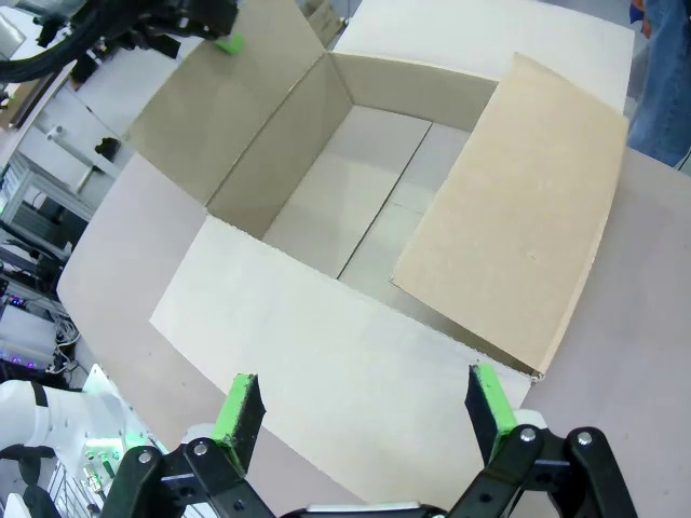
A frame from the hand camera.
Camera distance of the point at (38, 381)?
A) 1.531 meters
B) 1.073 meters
A)
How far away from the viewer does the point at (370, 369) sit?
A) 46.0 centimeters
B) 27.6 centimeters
B)
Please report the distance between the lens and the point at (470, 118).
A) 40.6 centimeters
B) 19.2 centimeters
A)
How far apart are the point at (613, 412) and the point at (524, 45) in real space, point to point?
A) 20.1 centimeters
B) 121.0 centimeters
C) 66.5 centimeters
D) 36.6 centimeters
D)
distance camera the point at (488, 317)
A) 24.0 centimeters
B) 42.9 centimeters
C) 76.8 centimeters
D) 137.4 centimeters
A)
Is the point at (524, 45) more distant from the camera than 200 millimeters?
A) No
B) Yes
B)
